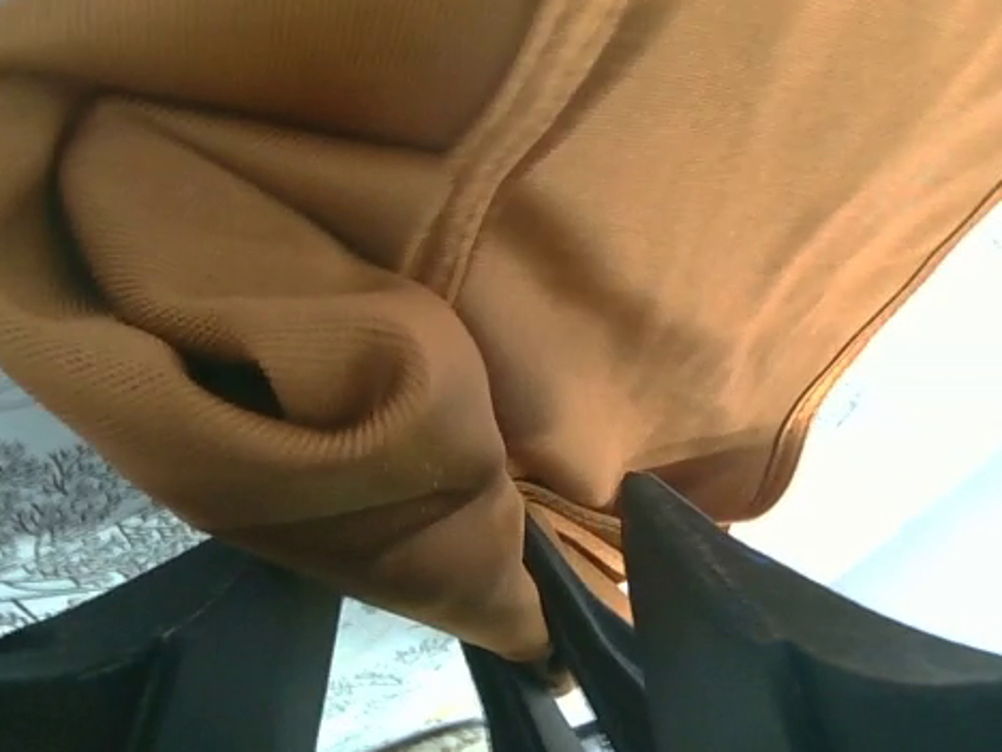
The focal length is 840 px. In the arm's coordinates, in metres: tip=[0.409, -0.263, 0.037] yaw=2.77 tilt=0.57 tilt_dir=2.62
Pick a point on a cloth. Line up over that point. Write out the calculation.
Cloth: pixel (424, 200)
Where the gripper would land: (482, 486)
Gap right in the picture ≈ -0.002 m
Gap up in the picture ≈ 0.061 m
Picture right, in the arm's axes = (cos(yaw), sin(yaw)) = (cos(2.77), sin(2.77)) = (-0.932, 0.363)
Picture up, in the arm's axes = (-sin(yaw), cos(yaw)) = (-0.363, -0.932)
Move = gap right · picture right + gap up · picture up = -0.002 · (-0.932, 0.363) + 0.061 · (-0.363, -0.932) = (-0.020, -0.058) m
Target = tip + move = (0.409, -0.263) + (-0.020, -0.058) = (0.389, -0.321) m
Distance to move = √((-0.020)² + (-0.058)²) = 0.061 m
Lined up before the move (within 0.02 m)? 0.061 ≥ 0.02, so no
